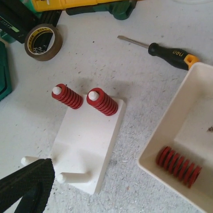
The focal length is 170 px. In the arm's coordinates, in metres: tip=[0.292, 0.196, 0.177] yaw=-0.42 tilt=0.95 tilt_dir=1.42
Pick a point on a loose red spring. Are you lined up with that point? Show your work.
Loose red spring: at (179, 165)
Where the gripper would land if lowered straight down: (173, 176)
Error right in the picture ≈ 0.008 m
Error up in the picture ≈ 0.012 m
Picture right, in the arm's axes = (cos(yaw), sin(yaw)) = (cos(-0.42), sin(-0.42)) = (0.913, -0.408)
Picture up, in the arm's axes = (-sin(yaw), cos(yaw)) = (0.408, 0.913)
Move = error right · picture right + error up · picture up = 0.008 · (0.913, -0.408) + 0.012 · (0.408, 0.913) = (0.012, 0.008) m
Goal = tip + move = (0.292, 0.196) + (0.012, 0.008) = (0.304, 0.204) m
Distance to move = √(0.012² + 0.008²) = 0.014 m
Lined up (within 0.02 m)? 0.014 < 0.02, so yes
